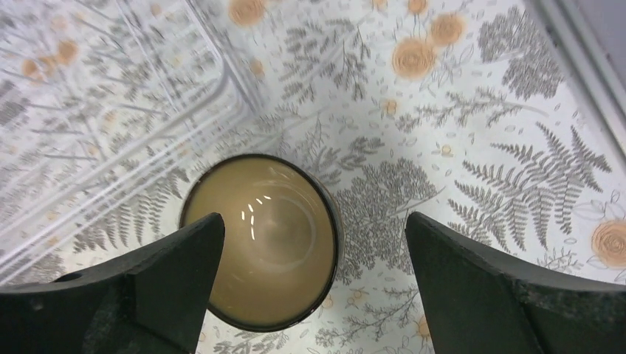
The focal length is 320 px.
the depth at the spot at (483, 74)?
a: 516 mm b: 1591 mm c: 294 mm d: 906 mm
c

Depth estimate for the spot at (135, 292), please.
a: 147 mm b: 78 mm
b

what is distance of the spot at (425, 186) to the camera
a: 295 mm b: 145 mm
a

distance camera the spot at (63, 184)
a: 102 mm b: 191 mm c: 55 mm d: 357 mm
d

